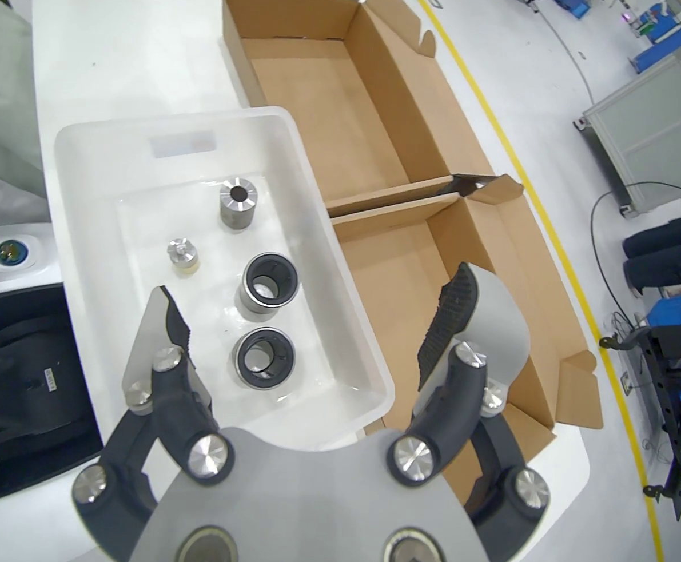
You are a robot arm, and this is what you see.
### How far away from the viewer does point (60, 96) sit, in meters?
0.265 m

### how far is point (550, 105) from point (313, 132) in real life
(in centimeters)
292.3 cm

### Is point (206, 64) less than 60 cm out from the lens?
Yes

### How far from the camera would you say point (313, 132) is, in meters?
0.379 m

